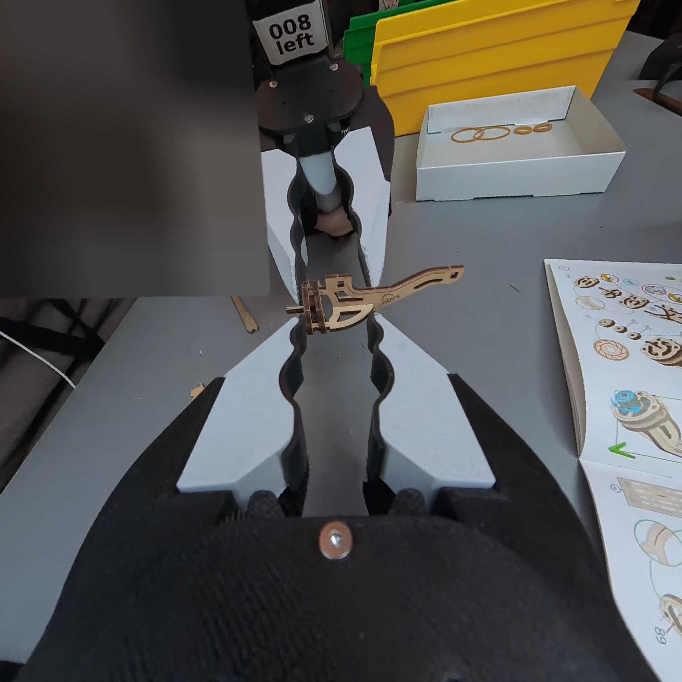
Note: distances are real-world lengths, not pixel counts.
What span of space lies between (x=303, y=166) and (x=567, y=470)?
0.235 m

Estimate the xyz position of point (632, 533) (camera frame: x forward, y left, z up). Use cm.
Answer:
(11.6, -11.8, -7.8)

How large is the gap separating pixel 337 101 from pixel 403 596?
226mm

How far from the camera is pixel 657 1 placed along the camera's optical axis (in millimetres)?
2474

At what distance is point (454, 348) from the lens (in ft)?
0.625

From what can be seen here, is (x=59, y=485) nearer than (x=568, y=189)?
Yes

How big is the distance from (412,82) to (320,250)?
0.280 metres

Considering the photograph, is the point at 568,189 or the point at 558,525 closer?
the point at 558,525

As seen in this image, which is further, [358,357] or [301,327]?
[358,357]

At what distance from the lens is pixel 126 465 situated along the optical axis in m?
0.180

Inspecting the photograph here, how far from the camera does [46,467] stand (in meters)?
0.189

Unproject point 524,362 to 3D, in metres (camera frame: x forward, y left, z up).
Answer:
(0.176, -0.113, -0.013)

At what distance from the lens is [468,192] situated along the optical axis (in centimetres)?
28.7

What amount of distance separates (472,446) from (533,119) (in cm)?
47.8

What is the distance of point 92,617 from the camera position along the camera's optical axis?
45mm

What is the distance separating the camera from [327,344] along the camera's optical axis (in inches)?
8.30

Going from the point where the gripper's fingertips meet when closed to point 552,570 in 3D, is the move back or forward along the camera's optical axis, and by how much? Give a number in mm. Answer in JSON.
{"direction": "back", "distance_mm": 103}

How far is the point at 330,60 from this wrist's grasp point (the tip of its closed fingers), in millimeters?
169

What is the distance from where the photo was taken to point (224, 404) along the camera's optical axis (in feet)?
0.273

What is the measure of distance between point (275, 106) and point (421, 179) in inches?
6.39

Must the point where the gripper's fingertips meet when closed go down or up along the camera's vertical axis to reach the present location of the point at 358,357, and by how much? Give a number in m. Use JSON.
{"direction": "down", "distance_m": 0.024}

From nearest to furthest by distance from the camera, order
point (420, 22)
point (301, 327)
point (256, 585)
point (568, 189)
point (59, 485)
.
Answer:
point (256, 585), point (301, 327), point (59, 485), point (568, 189), point (420, 22)

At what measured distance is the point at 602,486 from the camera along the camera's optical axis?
128 millimetres

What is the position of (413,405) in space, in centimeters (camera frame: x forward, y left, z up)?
(8.3, -2.1, -1.9)

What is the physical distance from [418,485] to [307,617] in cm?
3.4

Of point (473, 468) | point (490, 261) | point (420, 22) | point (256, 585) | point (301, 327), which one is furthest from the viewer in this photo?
point (420, 22)

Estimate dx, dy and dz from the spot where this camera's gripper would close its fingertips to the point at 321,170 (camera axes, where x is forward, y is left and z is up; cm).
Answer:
(4.5, 1.2, 10.5)
